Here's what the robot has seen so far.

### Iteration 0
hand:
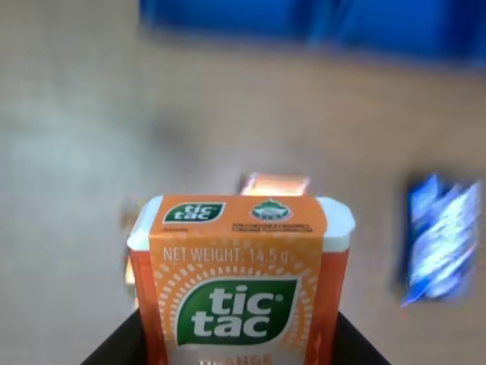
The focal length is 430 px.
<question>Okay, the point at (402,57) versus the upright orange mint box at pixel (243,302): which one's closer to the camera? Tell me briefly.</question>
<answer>Going with the upright orange mint box at pixel (243,302).</answer>
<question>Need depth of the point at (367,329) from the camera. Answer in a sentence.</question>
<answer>I'd say 11.5 inches.</answer>
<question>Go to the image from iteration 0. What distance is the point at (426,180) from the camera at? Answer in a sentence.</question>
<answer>I'd say 11.4 inches.</answer>
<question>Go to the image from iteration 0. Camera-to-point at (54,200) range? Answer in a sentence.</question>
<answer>The point at (54,200) sits about 9.8 inches away.</answer>

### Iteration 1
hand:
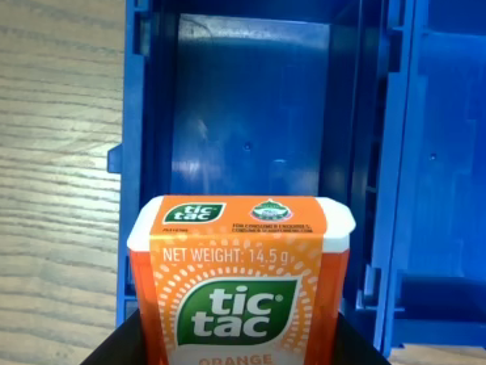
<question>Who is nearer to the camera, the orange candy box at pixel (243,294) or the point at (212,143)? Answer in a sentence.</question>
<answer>The orange candy box at pixel (243,294) is closer.</answer>
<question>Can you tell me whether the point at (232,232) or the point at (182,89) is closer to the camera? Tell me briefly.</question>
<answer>Going with the point at (232,232).</answer>
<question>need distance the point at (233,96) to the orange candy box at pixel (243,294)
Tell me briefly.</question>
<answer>6.6 inches</answer>
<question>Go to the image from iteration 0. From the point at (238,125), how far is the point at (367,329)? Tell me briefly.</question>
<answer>Around 6.4 inches.</answer>
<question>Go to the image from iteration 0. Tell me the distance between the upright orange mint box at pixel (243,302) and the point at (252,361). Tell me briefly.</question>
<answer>0.5 inches</answer>
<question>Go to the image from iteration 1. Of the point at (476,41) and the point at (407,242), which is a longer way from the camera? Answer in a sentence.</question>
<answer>The point at (476,41) is farther.</answer>
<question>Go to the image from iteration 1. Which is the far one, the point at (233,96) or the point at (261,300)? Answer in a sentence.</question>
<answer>The point at (233,96) lies farther out.</answer>
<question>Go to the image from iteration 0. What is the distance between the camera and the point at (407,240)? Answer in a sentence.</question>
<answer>I'd estimate 11.4 inches.</answer>
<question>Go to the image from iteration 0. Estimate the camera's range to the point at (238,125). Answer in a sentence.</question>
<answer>It's about 10.4 inches away.</answer>
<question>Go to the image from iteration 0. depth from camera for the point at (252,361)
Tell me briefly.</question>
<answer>Roughly 3.1 inches.</answer>
